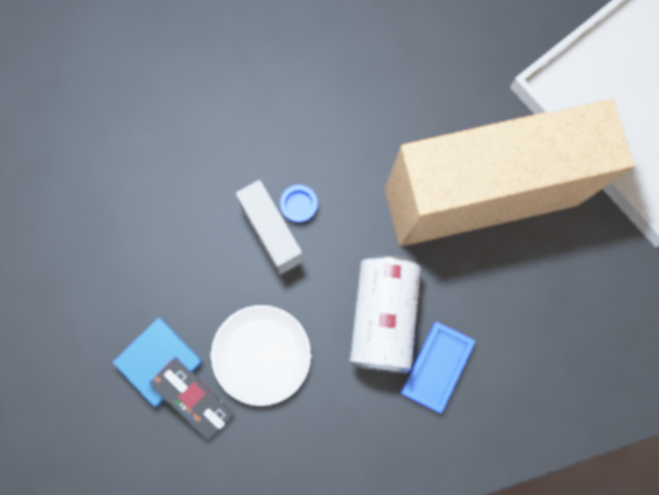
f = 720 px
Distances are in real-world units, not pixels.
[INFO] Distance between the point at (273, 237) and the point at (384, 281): 13.0 cm
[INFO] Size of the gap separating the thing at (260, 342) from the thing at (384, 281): 4.7 cm
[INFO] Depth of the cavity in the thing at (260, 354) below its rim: 1.3 cm
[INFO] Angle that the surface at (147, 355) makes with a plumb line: 90°
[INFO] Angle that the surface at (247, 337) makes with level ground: 0°
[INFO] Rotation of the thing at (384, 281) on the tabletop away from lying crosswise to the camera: 83°
